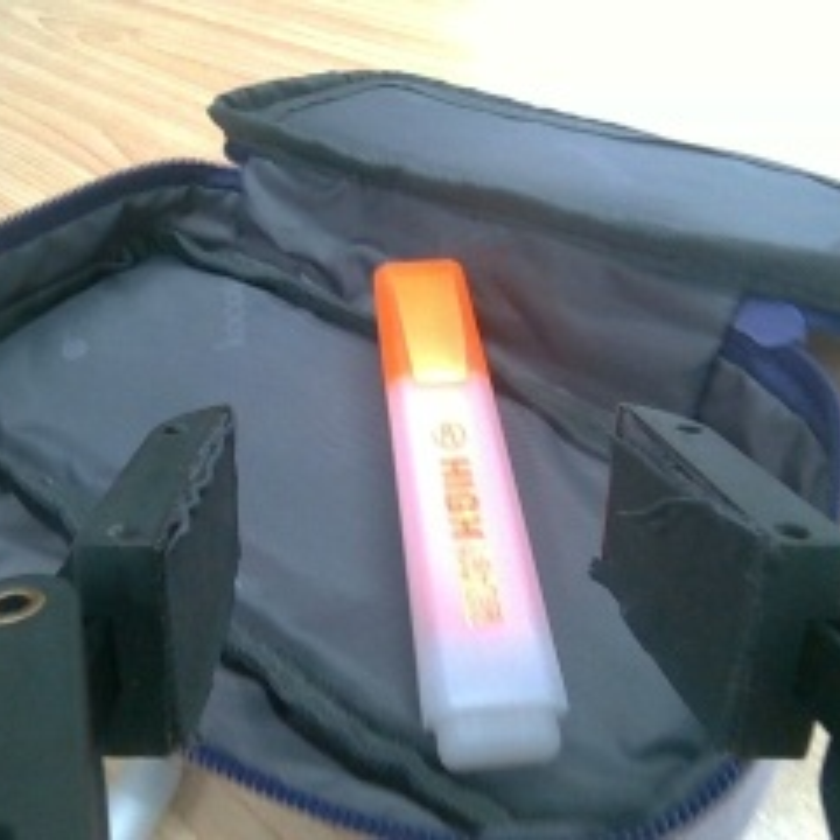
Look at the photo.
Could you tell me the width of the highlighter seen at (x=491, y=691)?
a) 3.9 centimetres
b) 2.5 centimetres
b

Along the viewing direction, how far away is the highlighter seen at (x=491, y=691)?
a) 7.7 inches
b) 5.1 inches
b

